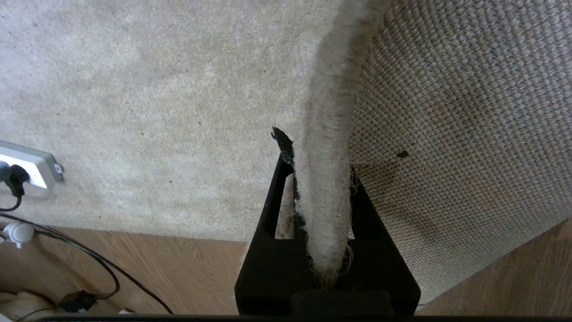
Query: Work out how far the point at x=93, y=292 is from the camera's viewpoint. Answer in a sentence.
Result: The range from the camera to the point at x=93, y=292 is 74.3 cm.
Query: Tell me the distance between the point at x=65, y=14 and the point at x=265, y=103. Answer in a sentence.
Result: The real-world distance between the point at x=65, y=14 and the point at x=265, y=103 is approximately 24.8 cm.
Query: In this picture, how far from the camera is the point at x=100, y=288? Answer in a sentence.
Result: In camera coordinates, the point at x=100, y=288 has a depth of 71.8 cm.
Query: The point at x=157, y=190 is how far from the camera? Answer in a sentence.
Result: In this image, the depth of the point at x=157, y=190 is roughly 45.4 cm.
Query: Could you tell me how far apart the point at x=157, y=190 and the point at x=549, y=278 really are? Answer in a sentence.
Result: The vector from the point at x=157, y=190 to the point at x=549, y=278 has a length of 52.8 cm.
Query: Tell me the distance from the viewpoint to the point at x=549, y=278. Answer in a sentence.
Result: Relative to the camera, the point at x=549, y=278 sits at a depth of 33.8 cm.
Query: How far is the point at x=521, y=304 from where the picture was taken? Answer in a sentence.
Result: The point at x=521, y=304 is at a depth of 37.1 cm.
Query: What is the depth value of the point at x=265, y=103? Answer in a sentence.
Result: From the lens, the point at x=265, y=103 is about 32.3 cm away.
